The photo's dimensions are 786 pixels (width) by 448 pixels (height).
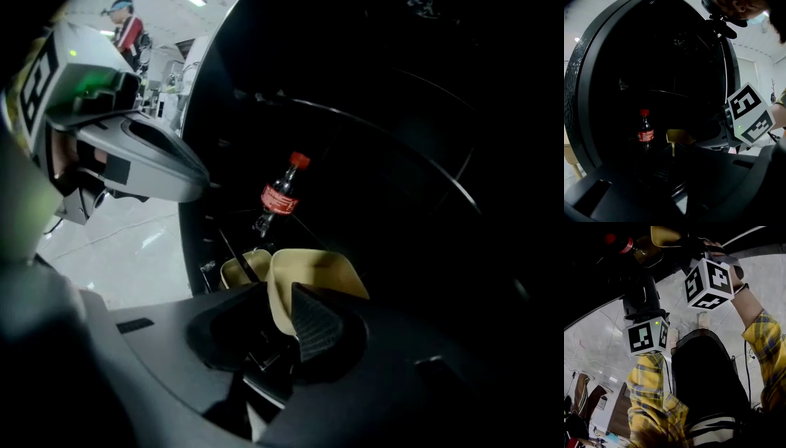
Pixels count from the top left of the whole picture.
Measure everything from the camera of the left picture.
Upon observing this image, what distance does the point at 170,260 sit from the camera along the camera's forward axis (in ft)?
1.614

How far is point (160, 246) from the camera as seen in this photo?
503 millimetres

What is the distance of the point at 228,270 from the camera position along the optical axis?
12.57 inches

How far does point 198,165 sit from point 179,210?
13.4 centimetres

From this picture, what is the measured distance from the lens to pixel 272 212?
212 mm

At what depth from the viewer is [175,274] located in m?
0.463

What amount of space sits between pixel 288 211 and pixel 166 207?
863 millimetres

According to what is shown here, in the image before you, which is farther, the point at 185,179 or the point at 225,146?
the point at 225,146

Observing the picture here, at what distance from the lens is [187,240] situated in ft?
0.744

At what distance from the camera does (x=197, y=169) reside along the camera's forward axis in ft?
0.299

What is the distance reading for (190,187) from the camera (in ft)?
0.266

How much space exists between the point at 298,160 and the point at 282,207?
2.82 inches

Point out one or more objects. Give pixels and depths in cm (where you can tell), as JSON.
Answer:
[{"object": "red-capped cola bottle", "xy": [280, 196], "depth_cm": 18.6}, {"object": "beige container", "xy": [319, 266]}, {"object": "mini fridge", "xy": [410, 159]}]

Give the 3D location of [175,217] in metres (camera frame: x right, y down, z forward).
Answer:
(-0.621, -0.034, 0.659)

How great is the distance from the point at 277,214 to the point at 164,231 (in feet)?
2.318

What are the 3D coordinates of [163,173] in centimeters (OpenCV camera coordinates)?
(-7.4, -3.1, 6.3)
